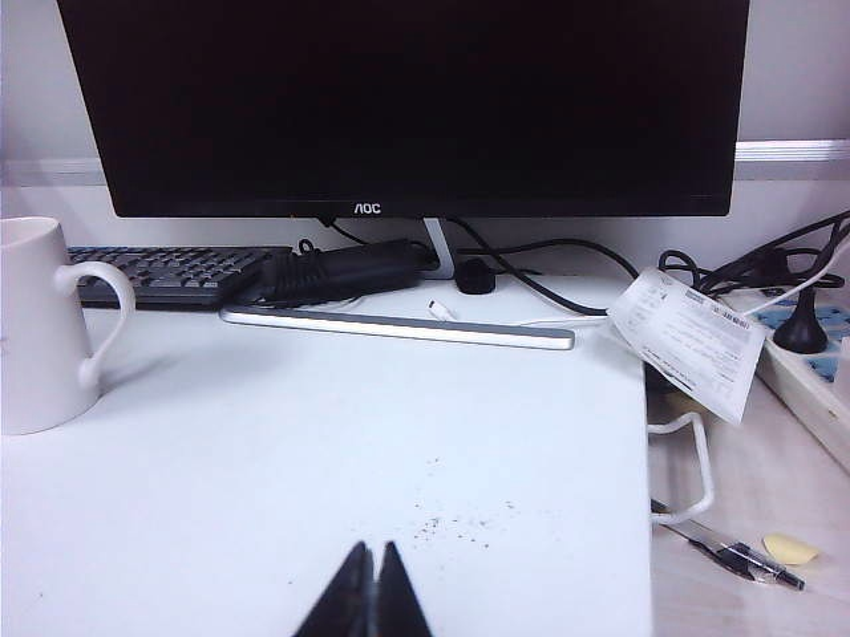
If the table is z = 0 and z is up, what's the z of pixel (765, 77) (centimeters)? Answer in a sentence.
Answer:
Pixel (765, 77) is 16.7 cm above the table.
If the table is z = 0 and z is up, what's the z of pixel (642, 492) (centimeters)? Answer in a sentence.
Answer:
Pixel (642, 492) is 0.0 cm above the table.
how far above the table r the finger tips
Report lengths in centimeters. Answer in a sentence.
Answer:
The fingertips are 13.8 cm off the table.
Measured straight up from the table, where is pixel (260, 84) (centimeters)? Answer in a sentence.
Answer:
Relative to the table, the height of pixel (260, 84) is 19.2 cm.
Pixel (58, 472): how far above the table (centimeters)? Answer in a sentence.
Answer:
Pixel (58, 472) is 0.0 cm above the table.
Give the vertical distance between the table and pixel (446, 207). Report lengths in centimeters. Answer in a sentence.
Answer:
Pixel (446, 207) is 9.4 cm above the table.
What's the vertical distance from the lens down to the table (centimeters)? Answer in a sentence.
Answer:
The camera is 21.0 cm above the table.
